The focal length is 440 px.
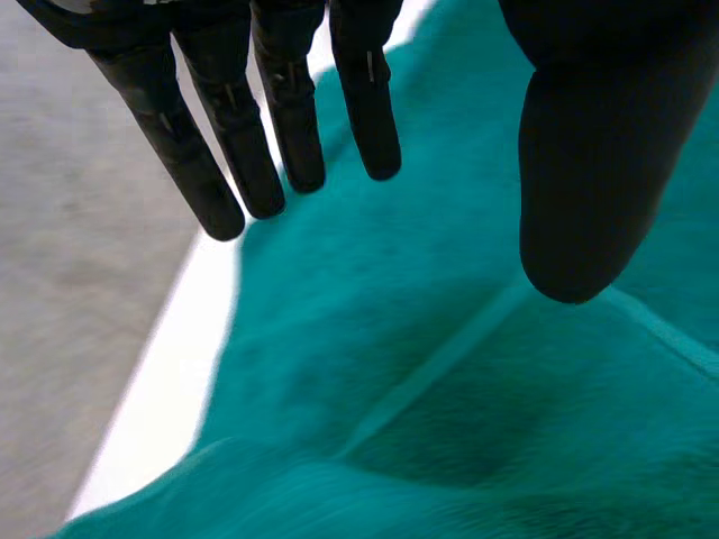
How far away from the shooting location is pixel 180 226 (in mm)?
625

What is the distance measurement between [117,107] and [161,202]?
13.5 cm

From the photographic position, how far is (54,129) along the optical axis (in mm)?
525

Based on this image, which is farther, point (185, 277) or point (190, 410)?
point (185, 277)

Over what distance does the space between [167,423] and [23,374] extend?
0.594ft

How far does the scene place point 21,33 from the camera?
515mm

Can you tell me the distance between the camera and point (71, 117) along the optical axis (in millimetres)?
540

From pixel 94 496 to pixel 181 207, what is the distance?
372 mm

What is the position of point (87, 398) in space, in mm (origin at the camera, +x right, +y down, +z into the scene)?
(-319, 146, 509)

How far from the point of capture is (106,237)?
551 millimetres

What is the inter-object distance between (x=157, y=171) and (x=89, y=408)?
31.8 centimetres

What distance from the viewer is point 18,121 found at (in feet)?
1.641

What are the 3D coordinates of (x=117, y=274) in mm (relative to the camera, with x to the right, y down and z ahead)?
(-307, 2, 554)

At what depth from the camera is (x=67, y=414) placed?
1.618 ft

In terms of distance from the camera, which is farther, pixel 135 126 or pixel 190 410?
pixel 135 126

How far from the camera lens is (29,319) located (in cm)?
48.1
